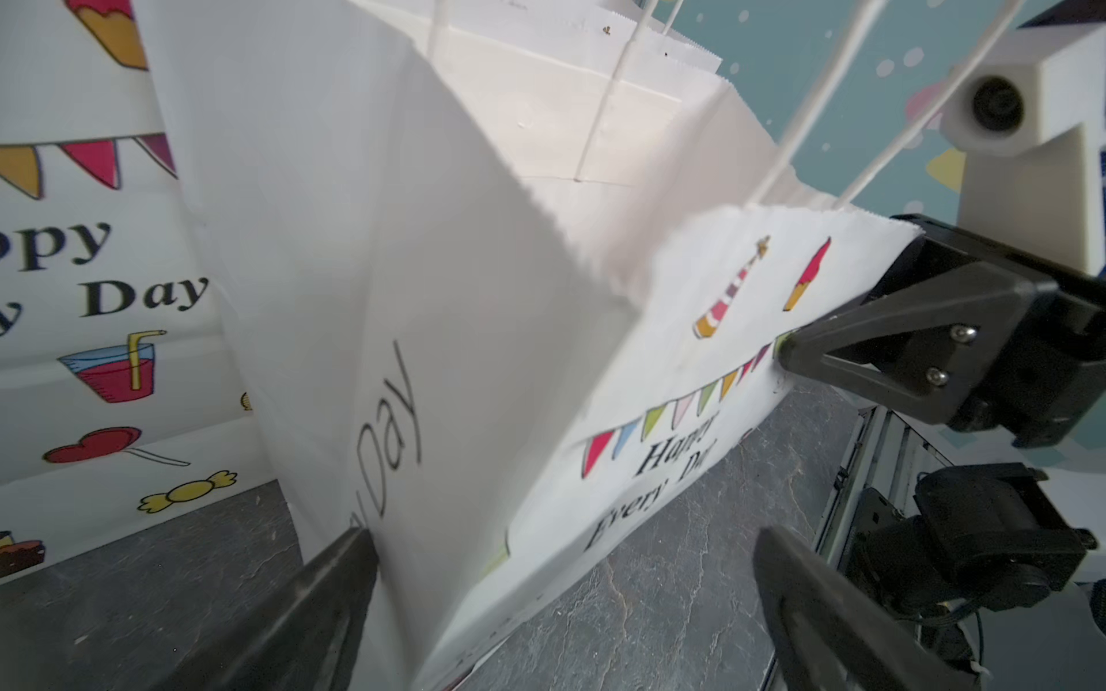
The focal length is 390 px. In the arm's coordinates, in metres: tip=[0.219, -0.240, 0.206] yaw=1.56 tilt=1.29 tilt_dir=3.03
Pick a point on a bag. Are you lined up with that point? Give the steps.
Bag: at (128, 430)
Where the gripper would land, going straight down: (444, 675)
Gap right in the picture ≈ -0.161 m
Gap up in the picture ≈ 0.059 m
Picture right, in the arm's axes = (cos(yaw), sin(yaw)) = (cos(1.56), sin(1.56)) = (0.011, 1.000)
Picture up, in the arm's axes = (-sin(yaw), cos(yaw)) = (-1.000, 0.011)
Move = gap right · picture right + gap up · picture up = -0.161 · (0.011, 1.000) + 0.059 · (-1.000, 0.011) = (-0.061, -0.160) m
Goal = tip + move = (0.219, -0.240) + (-0.061, -0.160) = (0.158, -0.400) m
Length of the move = √((-0.061)² + (-0.160)²) = 0.171 m
Lined up (within 0.02 m)? 0.171 ≥ 0.02, so no
